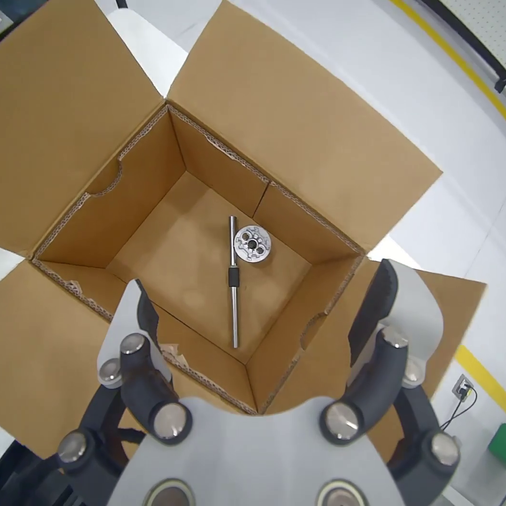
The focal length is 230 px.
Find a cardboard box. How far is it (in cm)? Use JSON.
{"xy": [107, 181], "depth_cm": 26.8}
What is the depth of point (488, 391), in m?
1.242
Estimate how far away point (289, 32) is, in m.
1.222
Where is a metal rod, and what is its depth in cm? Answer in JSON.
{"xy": [234, 274], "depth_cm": 39.7}
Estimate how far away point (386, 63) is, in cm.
133.0
